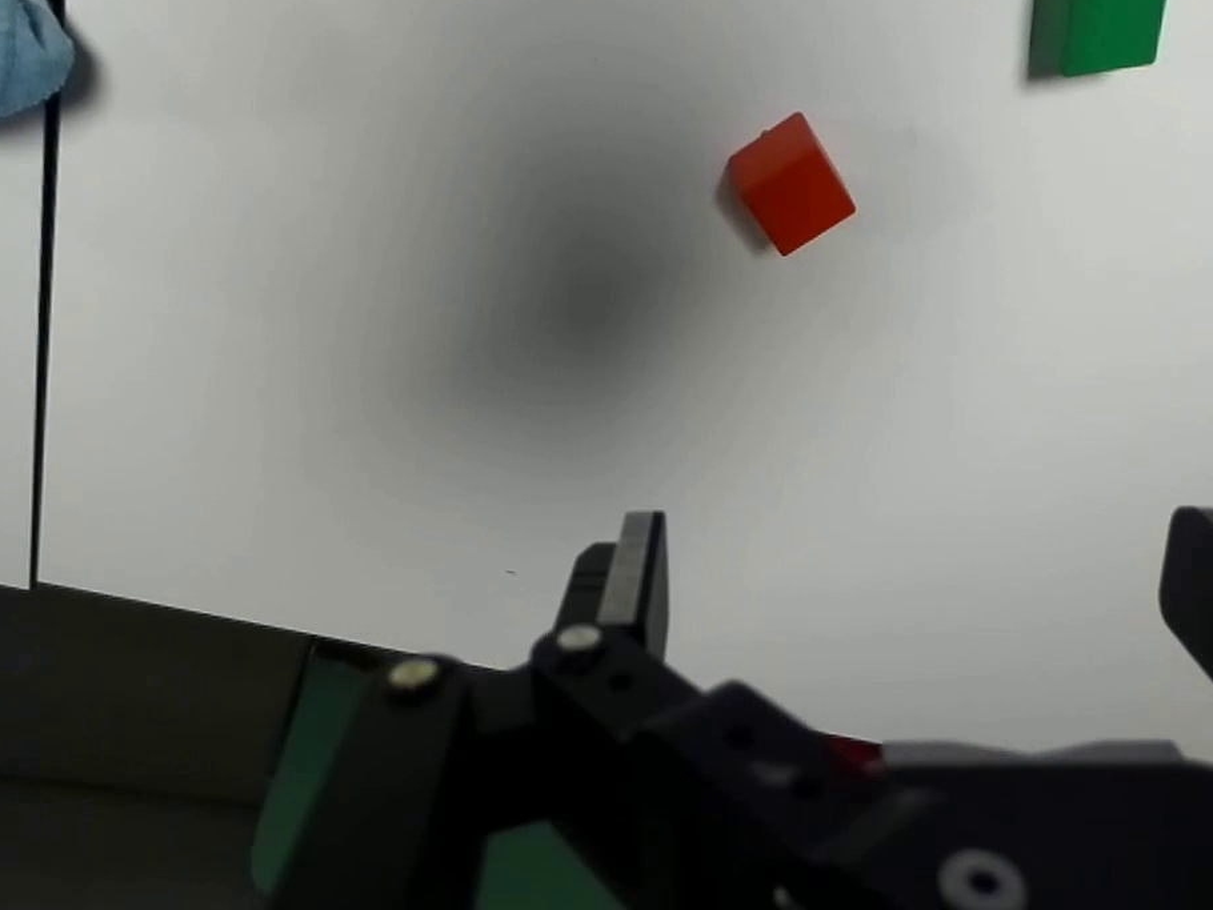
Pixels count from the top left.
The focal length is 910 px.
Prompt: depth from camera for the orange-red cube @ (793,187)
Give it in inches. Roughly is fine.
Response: approximately 20 in

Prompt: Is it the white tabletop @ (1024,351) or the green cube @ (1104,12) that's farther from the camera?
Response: the white tabletop

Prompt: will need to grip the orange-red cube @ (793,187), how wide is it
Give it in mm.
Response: approximately 50 mm

